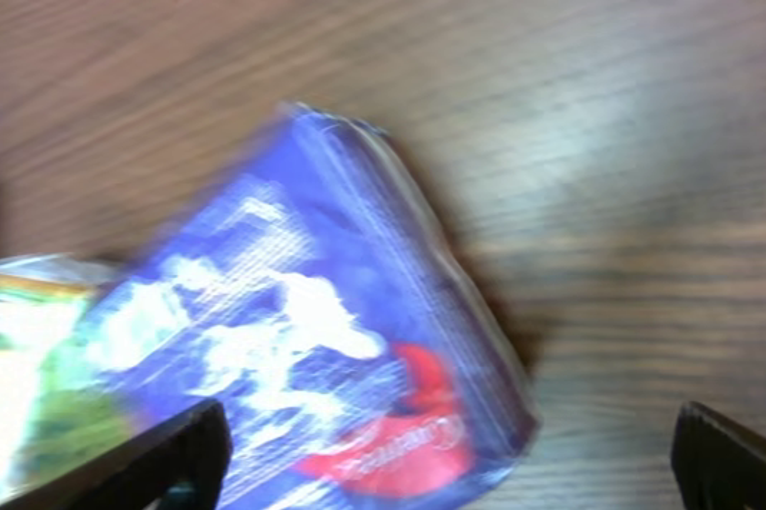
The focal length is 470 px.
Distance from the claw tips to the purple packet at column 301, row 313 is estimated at 2.5 in.
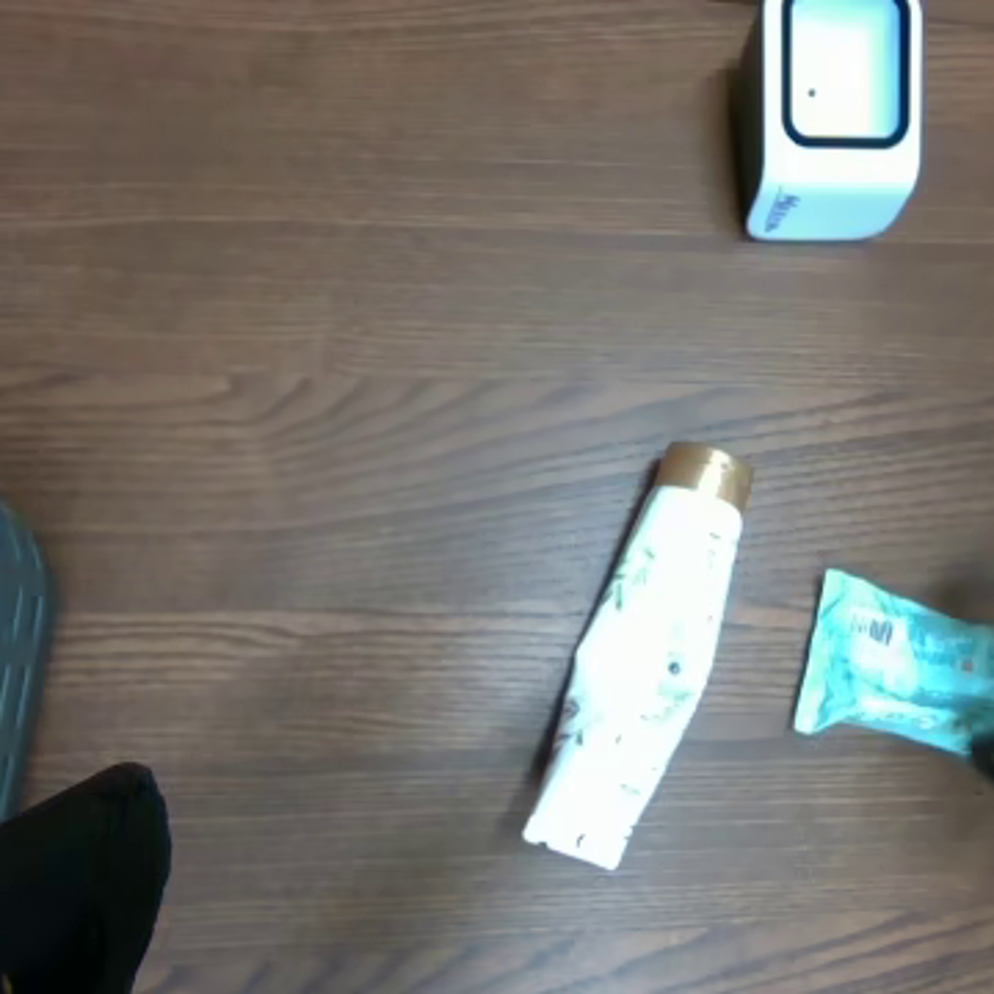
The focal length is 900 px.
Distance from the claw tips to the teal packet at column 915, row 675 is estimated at 16.5 in.
